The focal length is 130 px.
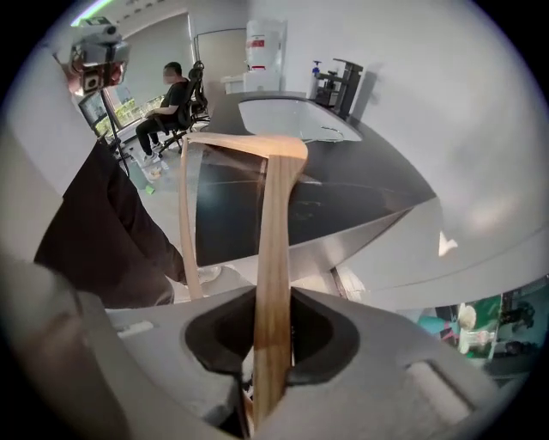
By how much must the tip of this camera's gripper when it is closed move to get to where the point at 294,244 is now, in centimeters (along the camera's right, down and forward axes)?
(2.6, -3.0, 1.5)

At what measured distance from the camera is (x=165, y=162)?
1.380 metres

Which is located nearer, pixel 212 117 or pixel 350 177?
pixel 350 177

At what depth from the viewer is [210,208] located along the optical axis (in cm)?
13.6

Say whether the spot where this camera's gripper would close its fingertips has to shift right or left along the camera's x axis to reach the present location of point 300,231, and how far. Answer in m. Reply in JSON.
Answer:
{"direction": "right", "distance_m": 0.033}

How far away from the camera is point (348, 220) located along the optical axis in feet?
0.450

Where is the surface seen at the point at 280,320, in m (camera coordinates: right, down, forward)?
(0.004, 0.077, 0.085)

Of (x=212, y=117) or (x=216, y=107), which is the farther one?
(x=216, y=107)

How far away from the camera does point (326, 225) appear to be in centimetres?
13.3

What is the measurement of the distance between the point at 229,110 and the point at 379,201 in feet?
1.498

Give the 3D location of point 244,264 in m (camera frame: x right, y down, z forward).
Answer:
(-0.029, 0.041, 0.116)

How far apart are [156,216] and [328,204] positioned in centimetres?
144.8

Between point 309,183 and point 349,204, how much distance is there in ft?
0.189

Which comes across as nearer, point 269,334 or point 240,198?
point 269,334

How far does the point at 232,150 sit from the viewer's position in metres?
0.188

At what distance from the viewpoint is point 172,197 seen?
3.568 ft

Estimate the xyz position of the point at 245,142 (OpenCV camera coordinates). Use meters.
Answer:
(-0.039, -0.104, 0.155)

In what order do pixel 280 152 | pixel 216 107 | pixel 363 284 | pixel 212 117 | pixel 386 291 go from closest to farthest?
pixel 280 152
pixel 212 117
pixel 216 107
pixel 386 291
pixel 363 284

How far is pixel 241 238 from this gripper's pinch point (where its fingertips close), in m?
0.046

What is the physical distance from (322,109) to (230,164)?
444 mm

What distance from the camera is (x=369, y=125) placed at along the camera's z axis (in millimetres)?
319

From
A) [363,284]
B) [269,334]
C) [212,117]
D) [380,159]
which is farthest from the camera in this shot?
[363,284]

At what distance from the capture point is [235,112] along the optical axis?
30.6cm

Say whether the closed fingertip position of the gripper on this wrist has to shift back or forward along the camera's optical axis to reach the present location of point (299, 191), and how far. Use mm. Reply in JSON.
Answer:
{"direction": "forward", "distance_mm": 46}

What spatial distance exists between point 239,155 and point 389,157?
12.83 inches

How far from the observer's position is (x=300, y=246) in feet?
0.401

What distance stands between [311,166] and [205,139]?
0.174 meters
